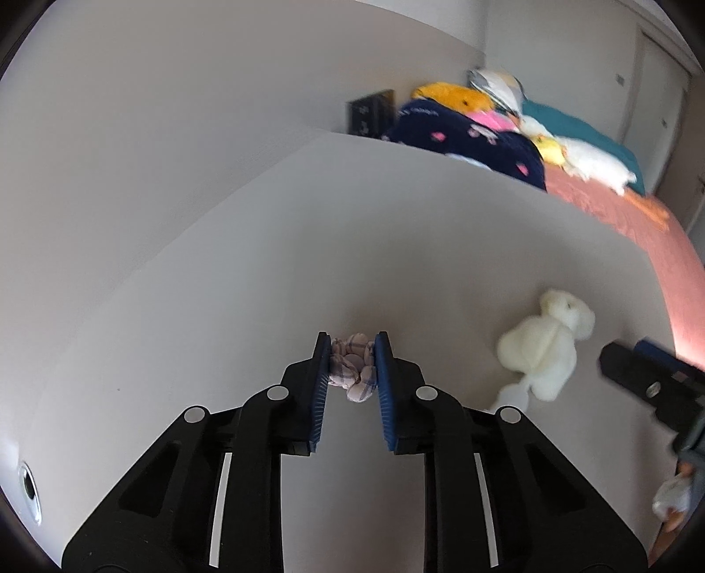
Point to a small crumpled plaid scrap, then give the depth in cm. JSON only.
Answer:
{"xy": [351, 369], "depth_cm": 11.7}

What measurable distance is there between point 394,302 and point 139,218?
0.683 feet

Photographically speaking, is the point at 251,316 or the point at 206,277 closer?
the point at 251,316

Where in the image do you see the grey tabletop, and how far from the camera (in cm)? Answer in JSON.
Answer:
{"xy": [397, 247], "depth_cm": 19.2}

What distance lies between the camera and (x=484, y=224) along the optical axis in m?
0.211

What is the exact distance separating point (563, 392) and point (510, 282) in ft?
0.281

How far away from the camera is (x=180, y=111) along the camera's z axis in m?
0.154

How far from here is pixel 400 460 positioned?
104 millimetres

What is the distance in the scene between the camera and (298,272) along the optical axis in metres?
0.179

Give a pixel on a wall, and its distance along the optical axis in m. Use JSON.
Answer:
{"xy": [154, 154], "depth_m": 0.154}

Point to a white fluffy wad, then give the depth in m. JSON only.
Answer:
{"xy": [542, 348], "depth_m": 0.111}

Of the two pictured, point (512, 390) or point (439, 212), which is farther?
point (439, 212)

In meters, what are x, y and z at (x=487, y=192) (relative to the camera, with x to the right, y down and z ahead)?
(0.137, -0.092, 0.246)

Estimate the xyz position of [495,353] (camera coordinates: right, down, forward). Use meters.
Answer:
(0.080, 0.041, 0.137)

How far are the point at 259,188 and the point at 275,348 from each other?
17.9 cm

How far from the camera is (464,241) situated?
0.197 meters

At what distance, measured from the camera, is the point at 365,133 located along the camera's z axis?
419 millimetres

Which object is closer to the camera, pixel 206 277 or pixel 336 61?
pixel 206 277

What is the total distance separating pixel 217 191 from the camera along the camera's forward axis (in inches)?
9.16

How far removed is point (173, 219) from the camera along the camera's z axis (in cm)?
19.8

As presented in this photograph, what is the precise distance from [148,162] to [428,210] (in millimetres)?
238
